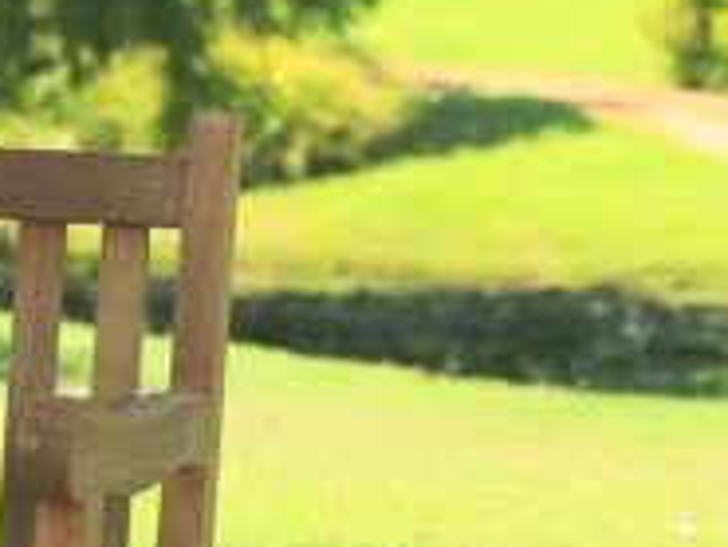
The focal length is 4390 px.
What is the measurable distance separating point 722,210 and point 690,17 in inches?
210

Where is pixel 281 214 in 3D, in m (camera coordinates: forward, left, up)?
(23.92, 0.45, 0.32)

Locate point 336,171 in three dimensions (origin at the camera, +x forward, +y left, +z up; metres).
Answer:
(25.41, 0.16, 0.59)

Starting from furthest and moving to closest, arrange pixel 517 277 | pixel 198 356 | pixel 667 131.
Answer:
pixel 667 131, pixel 517 277, pixel 198 356

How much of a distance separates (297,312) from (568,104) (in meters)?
7.87

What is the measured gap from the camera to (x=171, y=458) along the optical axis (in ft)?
14.9

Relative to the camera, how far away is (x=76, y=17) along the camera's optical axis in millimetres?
19750

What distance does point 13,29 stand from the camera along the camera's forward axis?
21.0 meters

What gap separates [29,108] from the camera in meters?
24.2

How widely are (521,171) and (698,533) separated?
46.4 feet

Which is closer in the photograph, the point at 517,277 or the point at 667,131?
the point at 517,277

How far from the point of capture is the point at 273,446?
1258 cm

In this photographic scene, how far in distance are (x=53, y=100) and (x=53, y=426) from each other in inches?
802

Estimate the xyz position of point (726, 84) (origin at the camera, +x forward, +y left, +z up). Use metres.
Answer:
(28.98, -2.38, 1.24)

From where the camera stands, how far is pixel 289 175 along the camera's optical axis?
82.3ft

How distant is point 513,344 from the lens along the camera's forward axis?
1937cm

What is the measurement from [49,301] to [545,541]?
5.73 m

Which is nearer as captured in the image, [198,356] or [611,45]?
[198,356]

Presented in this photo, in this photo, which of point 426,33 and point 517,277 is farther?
point 426,33

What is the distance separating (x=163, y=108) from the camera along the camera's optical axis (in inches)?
844

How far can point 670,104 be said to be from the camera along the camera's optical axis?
28530 millimetres

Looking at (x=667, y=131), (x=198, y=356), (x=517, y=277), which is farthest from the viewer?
(x=667, y=131)

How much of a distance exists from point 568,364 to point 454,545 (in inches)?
329
